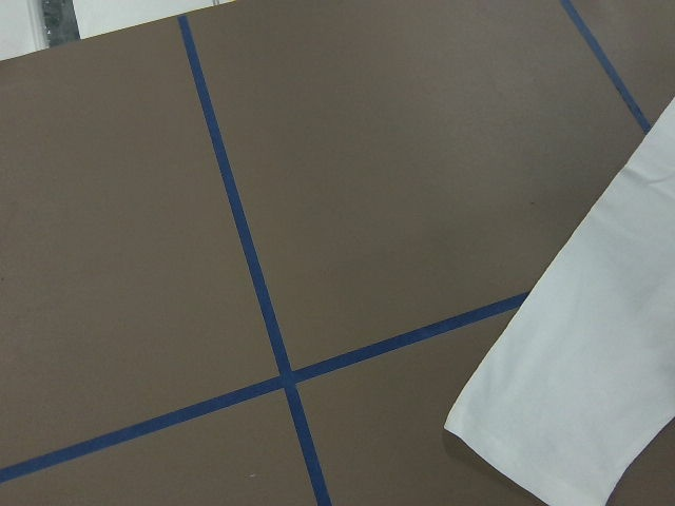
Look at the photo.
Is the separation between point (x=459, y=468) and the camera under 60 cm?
yes
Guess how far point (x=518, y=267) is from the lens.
Around 43.0 cm.
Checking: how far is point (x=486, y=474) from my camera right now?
About 37.5 cm from the camera.
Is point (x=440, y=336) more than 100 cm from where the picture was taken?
no
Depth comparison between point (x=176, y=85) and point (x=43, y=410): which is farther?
Point (x=176, y=85) is further away.
